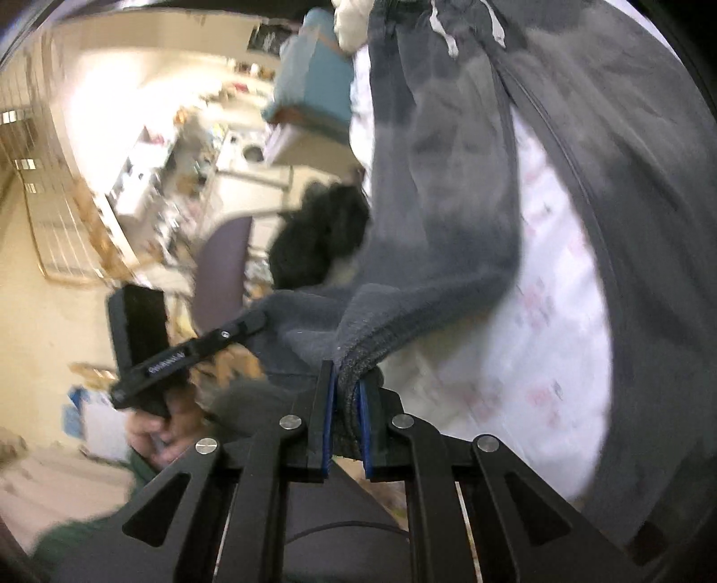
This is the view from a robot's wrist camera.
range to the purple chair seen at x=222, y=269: 0.78 m.
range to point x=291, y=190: 2.75 m.
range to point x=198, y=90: 2.06 m.
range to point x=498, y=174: 0.23 m.
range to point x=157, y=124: 2.10 m.
